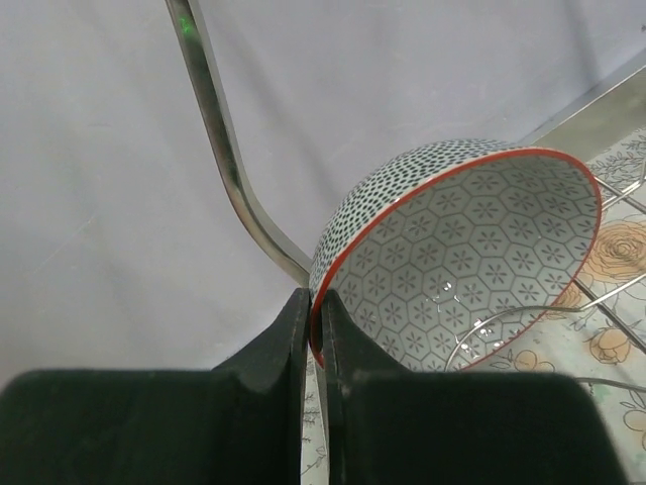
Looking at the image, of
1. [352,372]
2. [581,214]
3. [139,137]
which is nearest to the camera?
[352,372]

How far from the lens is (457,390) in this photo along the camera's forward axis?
33mm

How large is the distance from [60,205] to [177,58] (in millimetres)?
142

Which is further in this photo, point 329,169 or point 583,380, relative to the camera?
point 329,169

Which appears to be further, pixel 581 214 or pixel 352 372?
pixel 581 214

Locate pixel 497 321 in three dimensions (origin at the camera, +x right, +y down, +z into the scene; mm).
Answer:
(80, 34, 181)

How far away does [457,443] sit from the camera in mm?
31

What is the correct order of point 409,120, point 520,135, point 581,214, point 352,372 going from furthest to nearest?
point 520,135 → point 409,120 → point 581,214 → point 352,372

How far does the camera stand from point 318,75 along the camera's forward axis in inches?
10.78

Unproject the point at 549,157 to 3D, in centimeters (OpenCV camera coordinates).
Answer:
(7.8, -3.2, 13.4)

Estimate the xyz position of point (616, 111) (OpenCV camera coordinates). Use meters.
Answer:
(0.148, -0.069, 0.196)

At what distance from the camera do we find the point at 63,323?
0.34 m

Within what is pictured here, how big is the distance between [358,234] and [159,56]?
217mm

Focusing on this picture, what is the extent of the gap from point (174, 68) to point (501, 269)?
0.23 m

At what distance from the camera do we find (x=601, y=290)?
0.20m

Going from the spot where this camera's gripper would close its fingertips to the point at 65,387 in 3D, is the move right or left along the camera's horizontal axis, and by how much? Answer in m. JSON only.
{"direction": "left", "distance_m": 0.019}

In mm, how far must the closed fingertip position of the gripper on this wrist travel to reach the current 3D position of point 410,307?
56

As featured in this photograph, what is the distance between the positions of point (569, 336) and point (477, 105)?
0.629 ft

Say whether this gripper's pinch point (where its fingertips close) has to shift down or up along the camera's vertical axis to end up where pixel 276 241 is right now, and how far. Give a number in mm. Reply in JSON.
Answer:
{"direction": "up", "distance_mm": 22}

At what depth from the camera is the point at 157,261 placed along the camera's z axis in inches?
12.88

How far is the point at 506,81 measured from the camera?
30.0 centimetres

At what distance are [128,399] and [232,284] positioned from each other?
327mm

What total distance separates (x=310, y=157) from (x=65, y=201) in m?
0.19

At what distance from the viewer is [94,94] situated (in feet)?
0.84

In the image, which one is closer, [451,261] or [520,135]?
[451,261]

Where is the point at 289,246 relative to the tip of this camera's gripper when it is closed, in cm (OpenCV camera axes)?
(-1.5, -2.0, 6.1)

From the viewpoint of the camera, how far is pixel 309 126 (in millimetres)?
293
